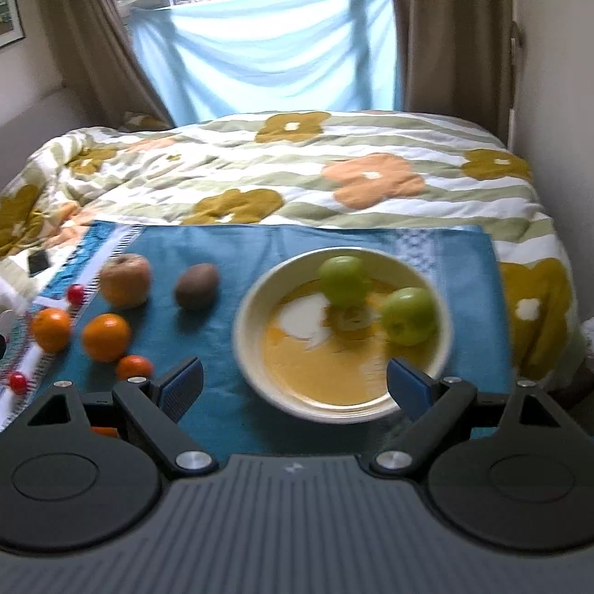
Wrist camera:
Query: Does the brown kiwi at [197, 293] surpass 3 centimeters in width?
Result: Yes
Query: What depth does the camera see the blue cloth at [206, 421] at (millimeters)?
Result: 282 millimeters
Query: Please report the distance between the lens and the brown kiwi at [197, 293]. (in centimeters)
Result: 36.3 centimeters
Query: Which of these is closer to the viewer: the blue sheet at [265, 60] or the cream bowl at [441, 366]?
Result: The cream bowl
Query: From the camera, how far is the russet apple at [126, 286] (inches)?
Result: 14.3 inches
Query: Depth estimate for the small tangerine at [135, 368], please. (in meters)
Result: 0.301 meters
